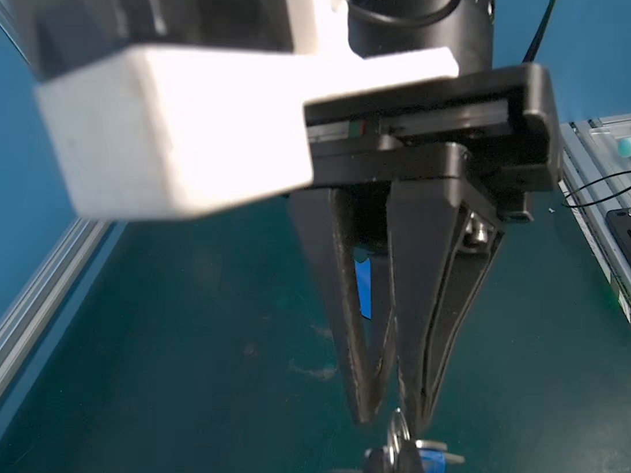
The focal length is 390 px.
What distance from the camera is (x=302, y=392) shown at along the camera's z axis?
0.425 metres

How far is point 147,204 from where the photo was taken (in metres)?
0.058

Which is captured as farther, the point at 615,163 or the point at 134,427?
the point at 615,163

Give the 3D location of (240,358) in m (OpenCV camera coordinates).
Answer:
(-0.082, 0.134, 0.478)

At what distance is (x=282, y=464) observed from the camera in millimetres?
384

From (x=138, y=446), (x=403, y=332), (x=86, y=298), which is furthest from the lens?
(x=86, y=298)

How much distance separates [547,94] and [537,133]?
0.010 meters

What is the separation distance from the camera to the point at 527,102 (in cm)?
9.7

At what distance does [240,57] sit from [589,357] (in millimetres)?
431

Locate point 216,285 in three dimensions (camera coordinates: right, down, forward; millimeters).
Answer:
(-129, 64, 570)

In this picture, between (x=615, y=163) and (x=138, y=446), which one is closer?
(x=138, y=446)

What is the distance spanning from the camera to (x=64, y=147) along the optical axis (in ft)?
0.211

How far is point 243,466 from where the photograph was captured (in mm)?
394

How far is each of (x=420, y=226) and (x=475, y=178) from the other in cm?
2.3

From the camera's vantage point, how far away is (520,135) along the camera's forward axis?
4.13 inches

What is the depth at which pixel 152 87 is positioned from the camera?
53mm

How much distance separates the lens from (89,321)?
1.950 ft

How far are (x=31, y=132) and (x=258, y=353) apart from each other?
1.347 feet

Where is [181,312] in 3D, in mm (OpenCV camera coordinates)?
(-170, 95, 556)

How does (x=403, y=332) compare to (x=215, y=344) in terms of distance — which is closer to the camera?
(x=403, y=332)

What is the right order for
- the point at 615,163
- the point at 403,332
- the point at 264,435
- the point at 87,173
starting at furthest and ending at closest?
the point at 615,163
the point at 264,435
the point at 403,332
the point at 87,173

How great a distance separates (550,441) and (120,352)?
1.654 ft

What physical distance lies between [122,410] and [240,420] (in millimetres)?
146
